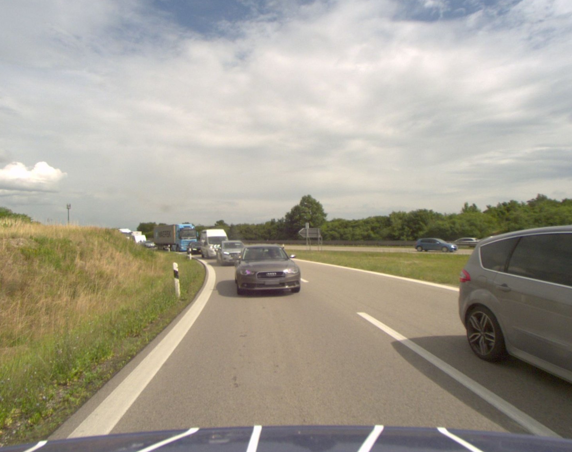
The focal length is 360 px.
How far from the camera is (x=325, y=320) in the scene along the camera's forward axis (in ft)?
24.2

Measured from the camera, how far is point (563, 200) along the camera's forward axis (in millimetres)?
71427

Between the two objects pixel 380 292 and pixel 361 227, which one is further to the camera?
pixel 361 227

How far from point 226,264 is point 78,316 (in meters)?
13.8

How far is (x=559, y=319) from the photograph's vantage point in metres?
3.41

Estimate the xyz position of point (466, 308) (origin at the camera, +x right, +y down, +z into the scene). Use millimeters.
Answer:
(2295, 1065, 4756)

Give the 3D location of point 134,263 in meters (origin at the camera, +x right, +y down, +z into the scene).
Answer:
(-9.32, 2.29, 21.07)

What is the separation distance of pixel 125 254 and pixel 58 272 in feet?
37.0

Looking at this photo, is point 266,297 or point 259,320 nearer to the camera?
point 259,320

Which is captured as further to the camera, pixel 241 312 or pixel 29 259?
pixel 29 259

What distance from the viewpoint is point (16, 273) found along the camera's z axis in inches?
377

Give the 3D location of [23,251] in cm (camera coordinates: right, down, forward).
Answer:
(-882, 85, 1131)

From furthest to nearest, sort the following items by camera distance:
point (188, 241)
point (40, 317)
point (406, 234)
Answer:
point (406, 234), point (188, 241), point (40, 317)

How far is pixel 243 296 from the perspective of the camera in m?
10.1

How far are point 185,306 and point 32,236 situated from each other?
31.0ft

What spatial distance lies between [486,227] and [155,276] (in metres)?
59.7

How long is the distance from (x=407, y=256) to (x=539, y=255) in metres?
31.5

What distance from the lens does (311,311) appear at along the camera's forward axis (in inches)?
327

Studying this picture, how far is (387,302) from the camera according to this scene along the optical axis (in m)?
9.38

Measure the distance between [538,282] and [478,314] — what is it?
2.33ft

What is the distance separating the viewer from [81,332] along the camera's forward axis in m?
7.45

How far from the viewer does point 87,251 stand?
52.8 feet

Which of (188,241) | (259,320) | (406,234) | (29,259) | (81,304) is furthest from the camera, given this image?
(406,234)
